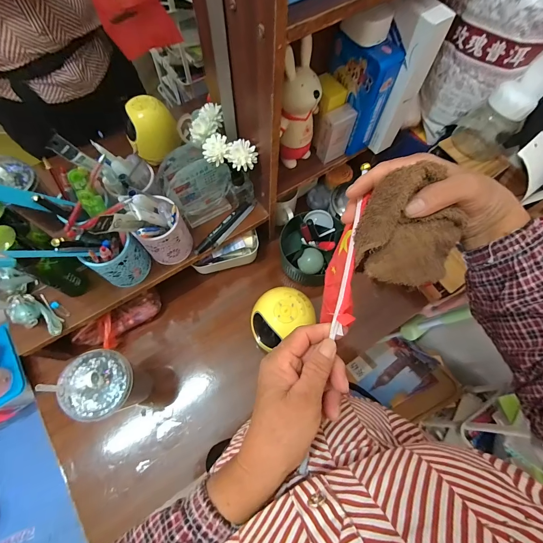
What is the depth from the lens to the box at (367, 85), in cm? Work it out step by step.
Opposite edges: (346, 35), (346, 155)
True size parallel to the image plane ~ 21.1 cm
Size in the image = 155 - 35 = 120 px
Focal length ~ 290 px
Depth = focal length * true size / size in the image = 290 * 21.1 / 120 = 51.0 cm
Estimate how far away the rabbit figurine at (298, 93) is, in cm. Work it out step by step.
Opposite edges: (304, 36), (295, 167)
True size parallel to the image plane ~ 22.1 cm
Size in the image = sqrt((304 - 295)**2 + (167 - 36)**2) = 131 px
Depth = focal length * true size / size in the image = 290 * 22.1 / 131 = 48.9 cm
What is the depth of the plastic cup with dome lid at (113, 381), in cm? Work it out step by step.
Opposite edges: (55, 399), (173, 374)
True size parallel to the image plane ~ 19.9 cm
Size in the image = sqrt((173 - 55)**2 + (399 - 374)**2) = 121 px
Depth = focal length * true size / size in the image = 290 * 19.9 / 121 = 47.7 cm
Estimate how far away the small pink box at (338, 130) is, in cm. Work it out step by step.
Opposite edges: (346, 103), (325, 164)
True size parallel to the image plane ~ 12.1 cm
Size in the image = sqrt((346 - 325)**2 + (164 - 103)**2) = 65 px
Depth = focal length * true size / size in the image = 290 * 12.1 / 65 = 54.0 cm
